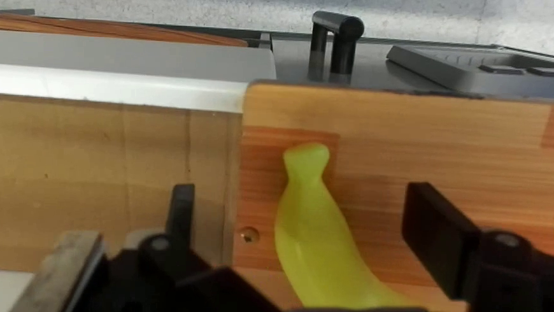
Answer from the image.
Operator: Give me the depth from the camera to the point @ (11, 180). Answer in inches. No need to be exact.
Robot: 11 in
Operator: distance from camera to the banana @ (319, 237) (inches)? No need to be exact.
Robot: 7 in
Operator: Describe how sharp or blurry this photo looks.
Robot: The photo is somewhat soft and slightly blurry, though the main shapes are still clear.
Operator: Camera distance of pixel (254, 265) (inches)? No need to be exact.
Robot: 7 in
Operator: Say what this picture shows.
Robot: A yellow toy-like banana lies in front of a wood-grain surface, with black gripper fingers in the foreground and grey and metallic surfaces behind.
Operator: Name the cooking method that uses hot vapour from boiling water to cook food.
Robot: Steaming
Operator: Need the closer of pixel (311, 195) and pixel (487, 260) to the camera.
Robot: Pixel (487, 260)
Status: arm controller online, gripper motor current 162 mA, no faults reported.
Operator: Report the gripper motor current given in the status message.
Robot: 162 mA
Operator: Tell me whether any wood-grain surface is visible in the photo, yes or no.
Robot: Yes, a wood-grain surface is visible.
